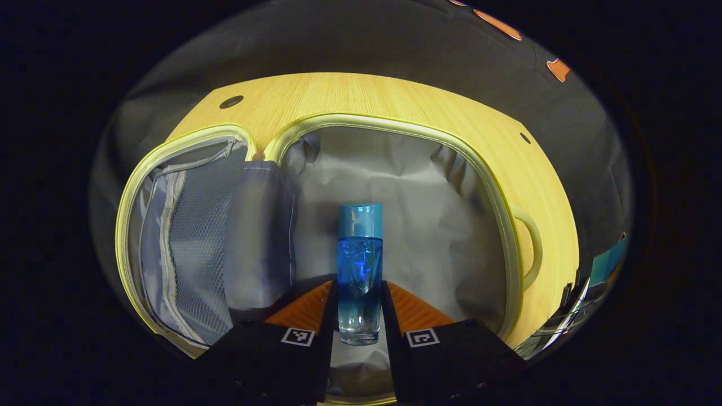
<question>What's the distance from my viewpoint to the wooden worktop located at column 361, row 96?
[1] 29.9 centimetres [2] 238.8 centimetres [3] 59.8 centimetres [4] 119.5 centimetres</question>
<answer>[1] 29.9 centimetres</answer>
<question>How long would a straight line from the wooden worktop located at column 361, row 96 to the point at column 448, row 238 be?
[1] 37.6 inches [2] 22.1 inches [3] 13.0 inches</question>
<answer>[3] 13.0 inches</answer>
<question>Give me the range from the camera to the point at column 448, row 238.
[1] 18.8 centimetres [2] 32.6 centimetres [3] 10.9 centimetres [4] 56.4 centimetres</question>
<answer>[1] 18.8 centimetres</answer>
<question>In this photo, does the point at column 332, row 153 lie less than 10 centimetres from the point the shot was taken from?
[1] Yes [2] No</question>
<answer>[2] No</answer>
